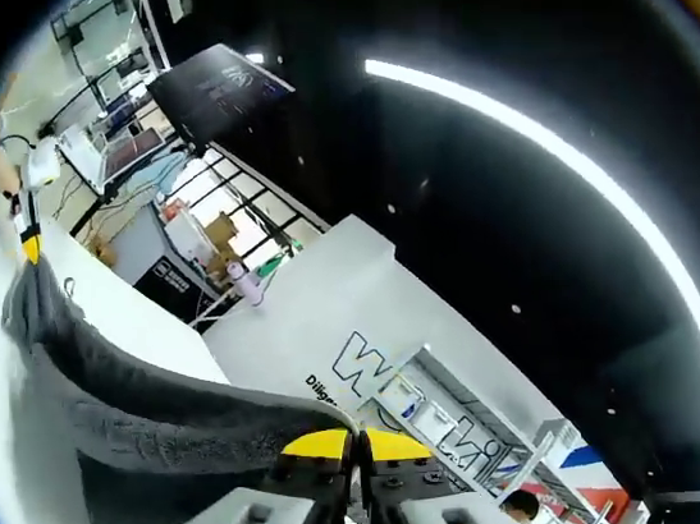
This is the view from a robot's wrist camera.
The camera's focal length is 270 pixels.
At what distance from the camera does the spot at 275,79 appear (cm)? A rough figure will do. Estimated at 71 cm.
At what distance from the camera does the spot at 344,357 appear (cm)? A rough figure will do. Estimated at 262 cm.
At what distance from the camera does the spot at 503,419 appear (cm)? A rough figure will do. Estimated at 165 cm.
At what distance from the camera does the spot at 344,254 appear (cm)? A rough figure will do. Estimated at 310 cm.
